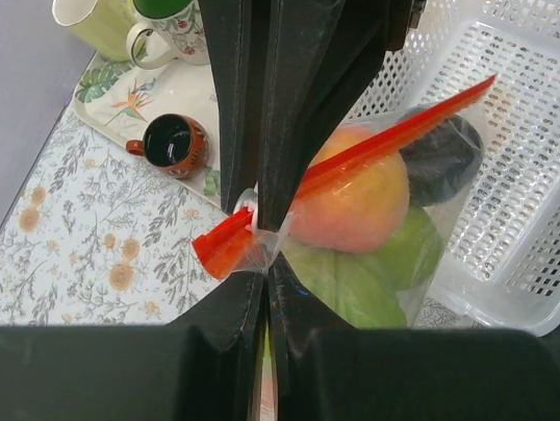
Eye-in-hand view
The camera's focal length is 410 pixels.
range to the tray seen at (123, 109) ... 24 inches
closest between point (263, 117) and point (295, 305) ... point (295, 305)
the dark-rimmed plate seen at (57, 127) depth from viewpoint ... no dark-rimmed plate in this image
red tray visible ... false
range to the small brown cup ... 22 inches
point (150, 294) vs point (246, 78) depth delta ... 17 inches
